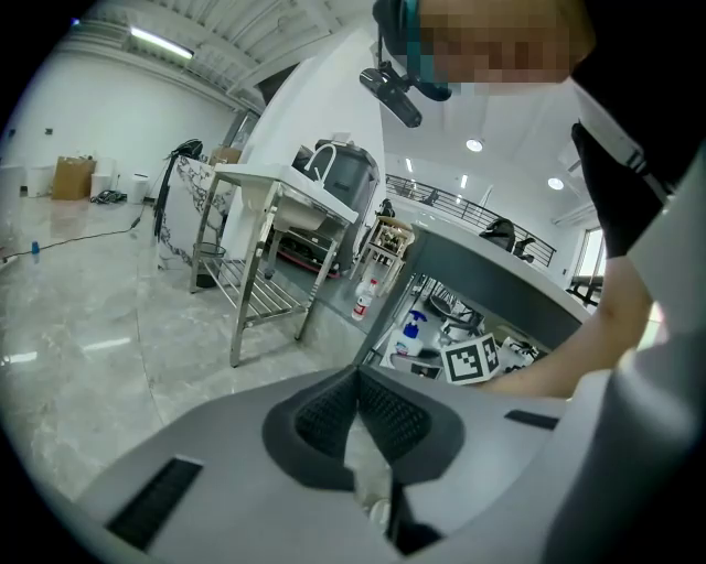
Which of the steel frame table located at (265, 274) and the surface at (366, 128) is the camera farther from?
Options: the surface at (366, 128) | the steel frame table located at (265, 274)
the surface at (366, 128)
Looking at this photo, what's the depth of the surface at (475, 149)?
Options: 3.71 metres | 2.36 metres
3.71 metres
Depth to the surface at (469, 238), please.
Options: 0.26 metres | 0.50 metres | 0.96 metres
0.26 metres
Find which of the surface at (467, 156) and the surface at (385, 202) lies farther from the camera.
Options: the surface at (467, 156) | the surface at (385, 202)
the surface at (467, 156)
